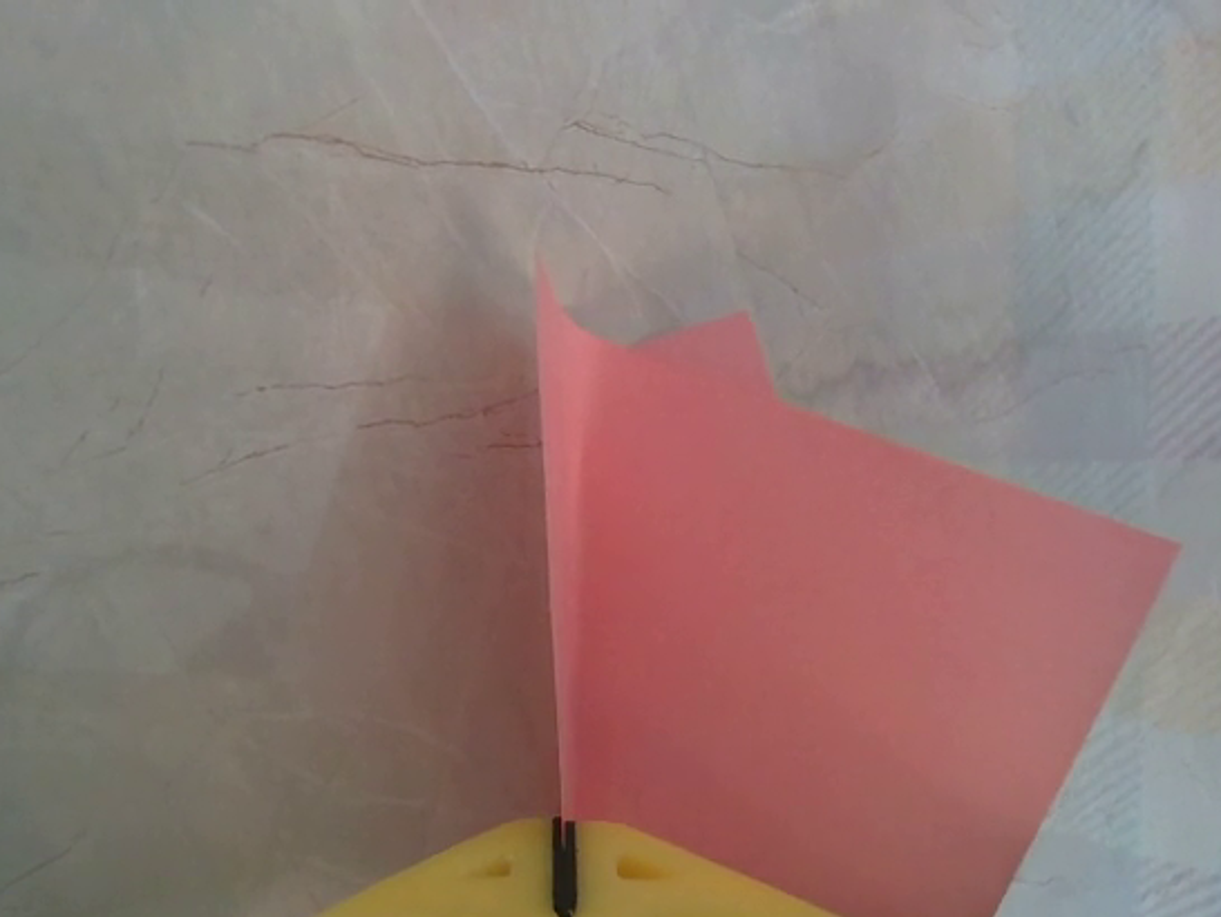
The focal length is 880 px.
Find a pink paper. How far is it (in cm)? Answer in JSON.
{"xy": [837, 647], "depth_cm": 11.4}
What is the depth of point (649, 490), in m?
0.123
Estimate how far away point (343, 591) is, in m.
0.102
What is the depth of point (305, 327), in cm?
9.7
